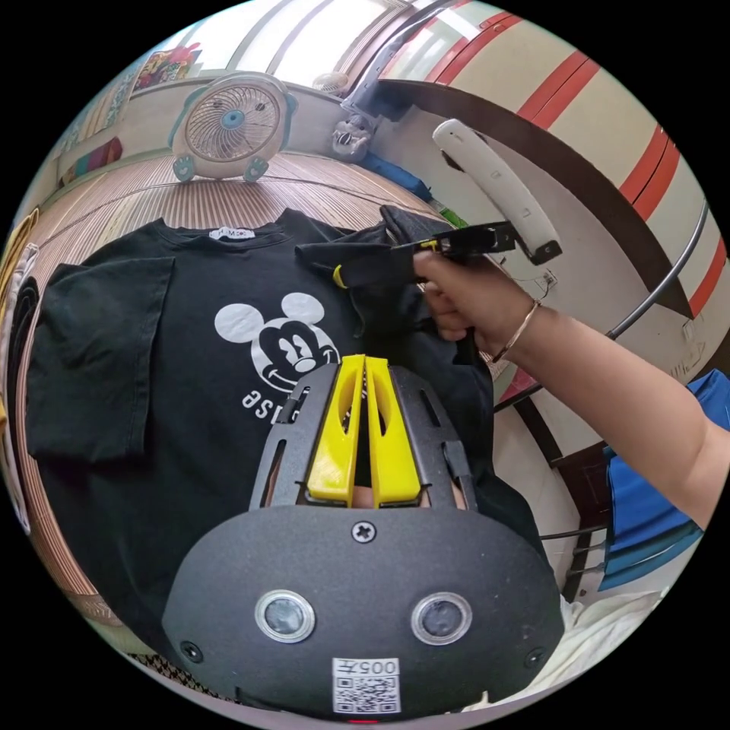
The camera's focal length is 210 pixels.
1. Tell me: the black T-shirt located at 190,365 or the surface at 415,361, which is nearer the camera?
the black T-shirt located at 190,365
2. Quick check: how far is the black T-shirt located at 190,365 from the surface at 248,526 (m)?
0.174 meters
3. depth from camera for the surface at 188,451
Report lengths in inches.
4.9 inches
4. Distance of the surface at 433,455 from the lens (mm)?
73 millimeters
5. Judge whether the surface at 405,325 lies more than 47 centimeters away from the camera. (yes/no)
no
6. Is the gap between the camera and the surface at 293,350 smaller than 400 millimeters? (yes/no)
yes
